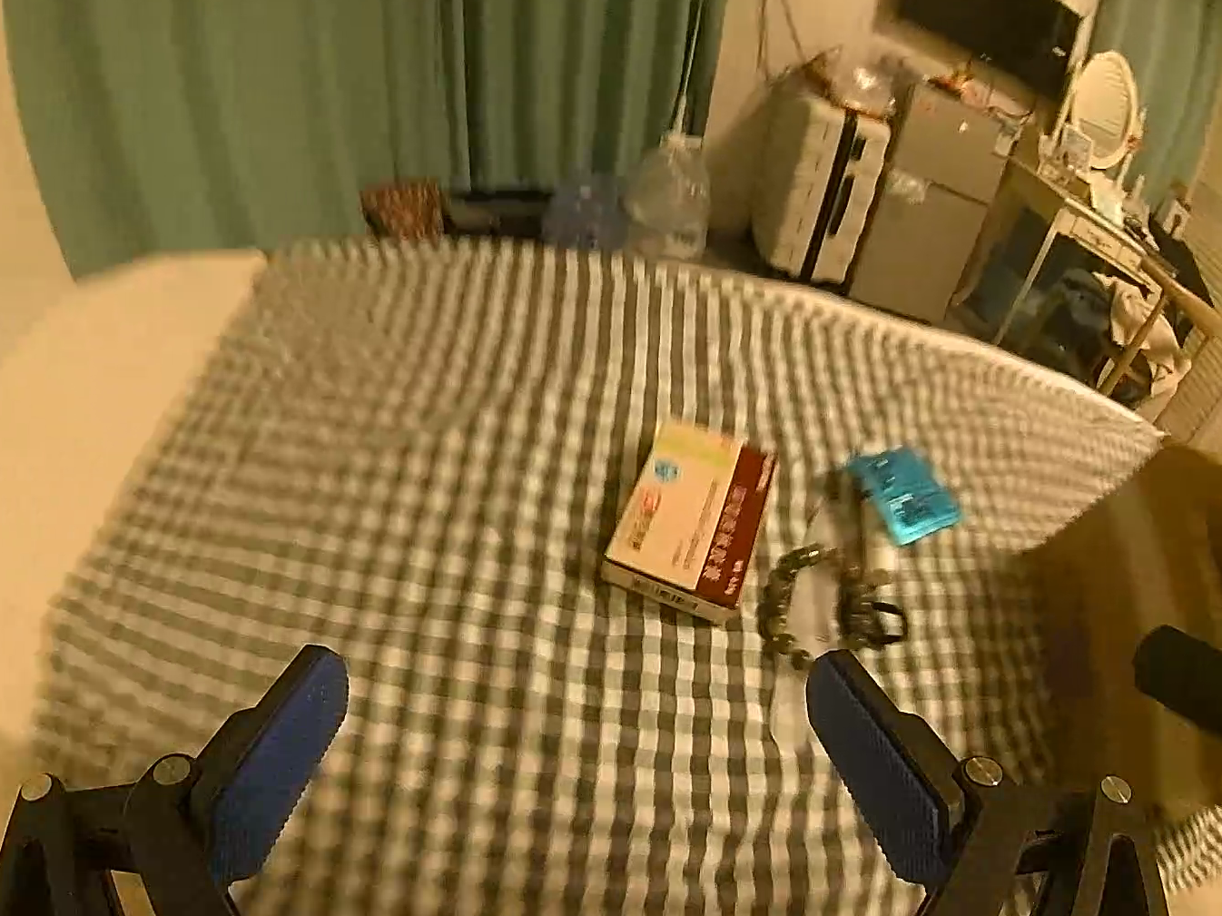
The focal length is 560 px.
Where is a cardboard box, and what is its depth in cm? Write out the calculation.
Location: (690, 520)
Edges: (631, 494), (754, 542)
Size in pixels = √((754 - 631)² + (542 - 494)²) = 132 px
True size ≈ 7.1 cm
Depth = focal length × true size / size in pixels = 560 × 7.1 / 132 = 30.1 cm
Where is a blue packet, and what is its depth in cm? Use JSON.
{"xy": [897, 479], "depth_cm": 32.6}
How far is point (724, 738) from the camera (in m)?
0.252
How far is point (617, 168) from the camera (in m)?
1.767
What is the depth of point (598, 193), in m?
1.465
